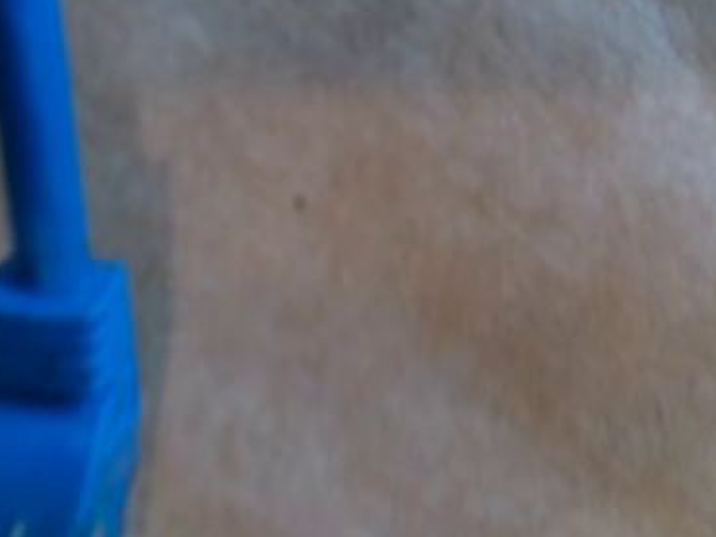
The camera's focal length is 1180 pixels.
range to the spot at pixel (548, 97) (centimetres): 10.9
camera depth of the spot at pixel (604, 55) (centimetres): 10.8
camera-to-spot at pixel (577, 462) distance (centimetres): 12.4
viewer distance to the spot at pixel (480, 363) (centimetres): 11.9
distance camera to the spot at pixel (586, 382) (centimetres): 12.1
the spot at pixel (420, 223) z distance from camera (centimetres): 11.3
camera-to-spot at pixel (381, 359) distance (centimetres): 11.8
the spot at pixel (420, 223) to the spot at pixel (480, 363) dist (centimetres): 1.6
